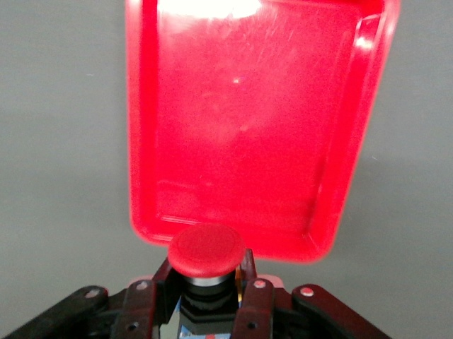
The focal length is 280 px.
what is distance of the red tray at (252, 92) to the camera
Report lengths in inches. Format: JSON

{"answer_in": 12.4}

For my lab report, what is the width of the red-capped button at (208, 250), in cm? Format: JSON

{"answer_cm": 4.0}

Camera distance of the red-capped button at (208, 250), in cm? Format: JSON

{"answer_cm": 14.5}

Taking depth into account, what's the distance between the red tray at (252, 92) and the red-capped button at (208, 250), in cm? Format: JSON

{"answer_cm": 22.1}

